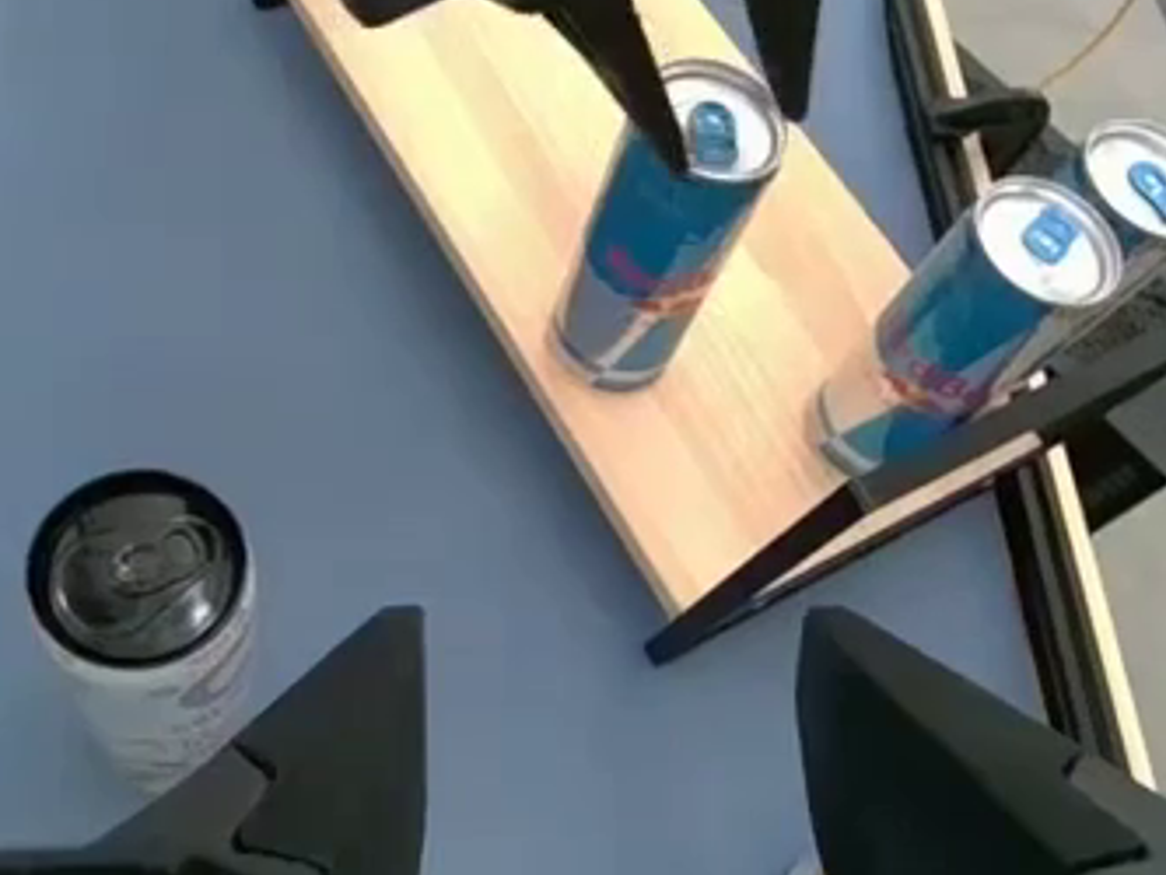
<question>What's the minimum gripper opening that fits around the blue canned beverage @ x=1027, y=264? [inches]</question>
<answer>1.8</answer>
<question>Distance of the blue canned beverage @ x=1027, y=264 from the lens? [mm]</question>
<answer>374</answer>
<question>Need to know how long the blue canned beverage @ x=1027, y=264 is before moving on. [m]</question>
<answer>0.136</answer>
